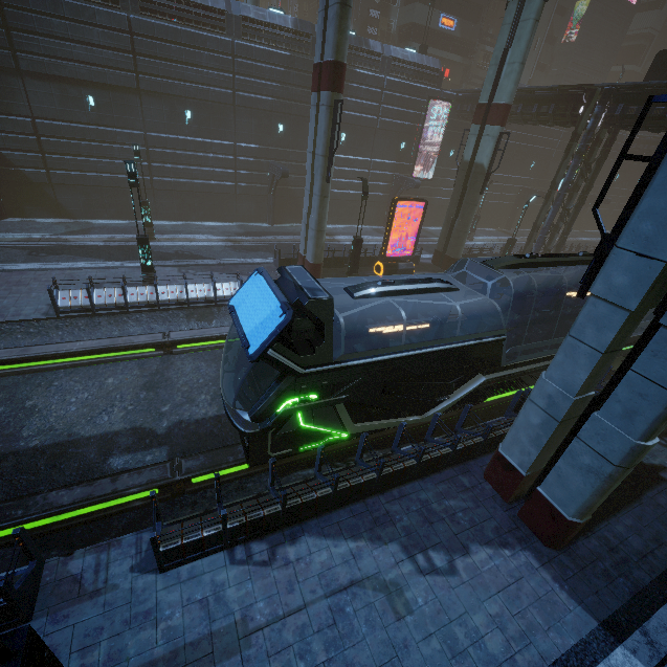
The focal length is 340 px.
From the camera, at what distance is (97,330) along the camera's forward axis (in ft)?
45.5

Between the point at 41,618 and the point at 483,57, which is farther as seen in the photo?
the point at 483,57

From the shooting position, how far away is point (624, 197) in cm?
4872

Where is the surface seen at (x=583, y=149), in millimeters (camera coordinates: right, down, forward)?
(16369, -12070, 21962)

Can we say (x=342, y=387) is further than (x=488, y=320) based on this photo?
No

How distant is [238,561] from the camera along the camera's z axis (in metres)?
6.82

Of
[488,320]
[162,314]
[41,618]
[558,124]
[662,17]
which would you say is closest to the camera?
[41,618]

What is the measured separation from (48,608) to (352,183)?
31731 millimetres

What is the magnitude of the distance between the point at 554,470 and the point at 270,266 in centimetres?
1762

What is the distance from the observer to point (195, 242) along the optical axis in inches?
901

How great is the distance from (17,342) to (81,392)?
3.90 m

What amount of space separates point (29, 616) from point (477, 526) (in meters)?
8.98

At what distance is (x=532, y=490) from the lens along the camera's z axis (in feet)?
27.9

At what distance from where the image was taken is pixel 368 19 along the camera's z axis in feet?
112

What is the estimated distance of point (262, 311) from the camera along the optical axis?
719 cm

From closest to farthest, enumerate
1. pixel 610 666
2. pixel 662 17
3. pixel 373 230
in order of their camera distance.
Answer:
pixel 610 666, pixel 373 230, pixel 662 17

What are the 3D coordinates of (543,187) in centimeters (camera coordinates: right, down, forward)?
(2584, -1790, 4122)

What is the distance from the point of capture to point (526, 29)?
56.7 feet

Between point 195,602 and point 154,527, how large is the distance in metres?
1.60

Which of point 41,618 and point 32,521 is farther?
point 32,521

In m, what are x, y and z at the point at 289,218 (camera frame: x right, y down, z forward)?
(-3.97, -10.39, 30.18)

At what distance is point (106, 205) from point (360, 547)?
90.7 ft

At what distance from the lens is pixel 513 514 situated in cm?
853
